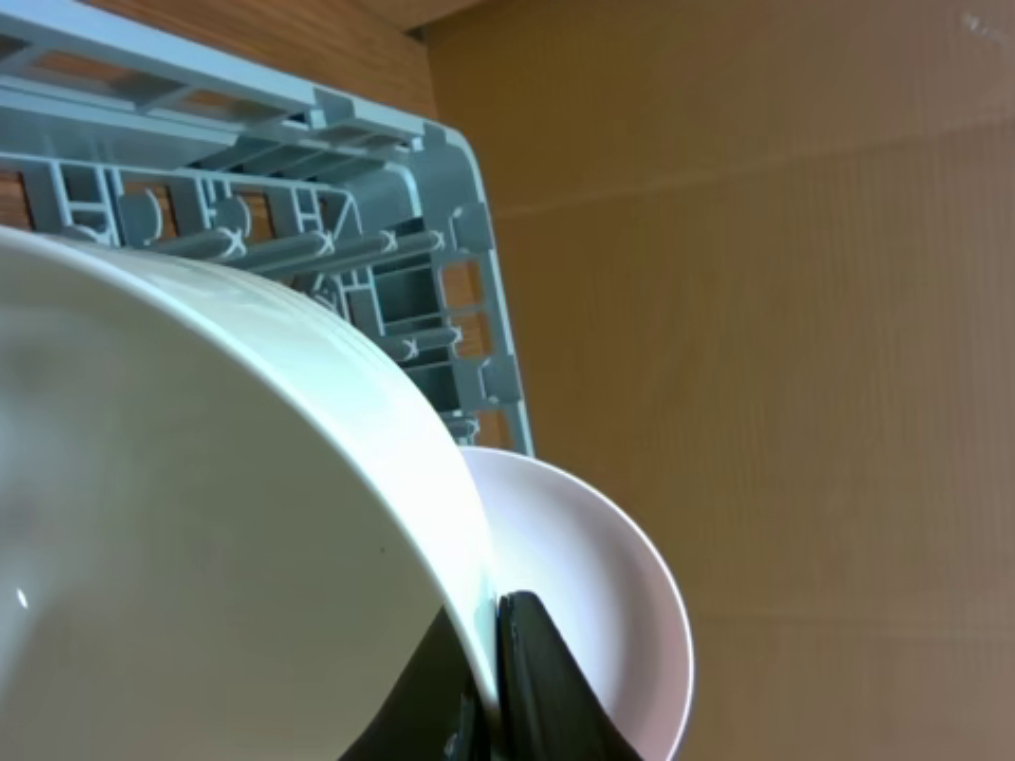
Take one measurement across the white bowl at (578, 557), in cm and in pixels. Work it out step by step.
Actual size ~ 13.3 cm
Opposite edges: (475, 449), (691, 701)
Size in pixels = sqrt((691 - 475)**2 + (701 - 449)**2) = 332 px
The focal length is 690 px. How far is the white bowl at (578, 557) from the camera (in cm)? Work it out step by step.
Depth = focal length * actual size / size in pixels = 690 * 13.3 / 332 = 27.6 cm
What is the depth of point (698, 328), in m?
0.55
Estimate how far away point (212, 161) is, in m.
0.33
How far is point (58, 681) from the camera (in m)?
0.13
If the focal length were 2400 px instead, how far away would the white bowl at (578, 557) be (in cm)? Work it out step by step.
Depth = focal length * actual size / size in pixels = 2400 * 13.3 / 332 = 96.1 cm
